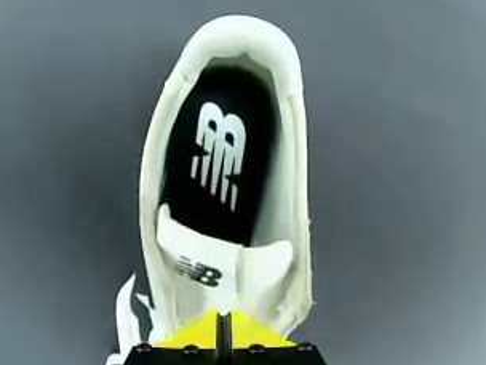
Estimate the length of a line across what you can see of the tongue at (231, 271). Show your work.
Actual span: about 4.8 cm
Edge pixels: (162, 251), (279, 285)
Span in the image = sqrt((279 - 162)^2 + (285 - 251)^2) = 122 px
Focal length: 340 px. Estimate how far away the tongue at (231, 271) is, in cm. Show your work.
Distance = focal length * actual span / span in the image = 340 * 4.8 / 122 = 13.4 cm
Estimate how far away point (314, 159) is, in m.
0.239
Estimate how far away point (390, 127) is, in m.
0.245
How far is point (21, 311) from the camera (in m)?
0.220
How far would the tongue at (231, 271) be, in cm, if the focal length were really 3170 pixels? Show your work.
Distance = focal length * actual span / span in the image = 3170 * 4.8 / 122 = 124.7 cm
